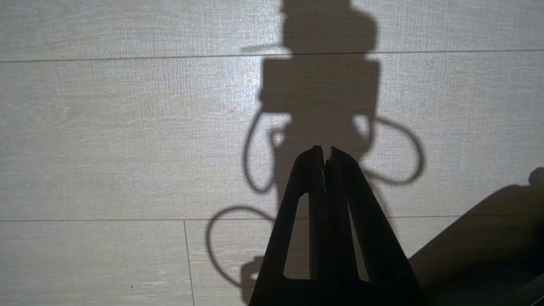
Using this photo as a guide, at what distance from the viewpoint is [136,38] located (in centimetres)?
45.6

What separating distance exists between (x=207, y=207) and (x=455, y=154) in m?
0.307

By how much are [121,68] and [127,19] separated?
0.177 ft

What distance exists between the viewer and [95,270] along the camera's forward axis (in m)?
0.538

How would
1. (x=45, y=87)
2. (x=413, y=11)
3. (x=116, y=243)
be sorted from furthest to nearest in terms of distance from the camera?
(x=116, y=243) > (x=45, y=87) > (x=413, y=11)

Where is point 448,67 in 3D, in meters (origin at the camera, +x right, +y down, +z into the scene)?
(0.195, -0.095, 0.442)

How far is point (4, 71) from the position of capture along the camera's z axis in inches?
18.76

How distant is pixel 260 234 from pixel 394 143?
199 millimetres

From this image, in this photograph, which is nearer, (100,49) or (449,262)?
(100,49)

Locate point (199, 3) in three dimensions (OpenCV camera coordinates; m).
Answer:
(-0.078, -0.159, 0.443)

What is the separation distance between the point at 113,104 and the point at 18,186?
0.561 feet

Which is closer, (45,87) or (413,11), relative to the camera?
(413,11)

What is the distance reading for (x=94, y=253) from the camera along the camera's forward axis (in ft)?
1.742

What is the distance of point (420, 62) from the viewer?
1.454 feet

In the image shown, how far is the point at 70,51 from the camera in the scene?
46.5 cm

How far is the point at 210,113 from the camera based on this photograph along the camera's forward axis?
47.1 cm

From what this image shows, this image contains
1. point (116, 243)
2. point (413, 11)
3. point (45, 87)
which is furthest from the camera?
point (116, 243)

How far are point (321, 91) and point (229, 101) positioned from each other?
105 mm

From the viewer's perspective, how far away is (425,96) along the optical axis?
45.2 cm

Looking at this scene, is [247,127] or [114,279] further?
[114,279]

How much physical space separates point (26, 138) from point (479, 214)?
56.0 cm

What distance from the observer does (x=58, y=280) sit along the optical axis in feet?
1.798

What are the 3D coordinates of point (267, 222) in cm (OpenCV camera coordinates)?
(-0.6, 8.7, 50.0)
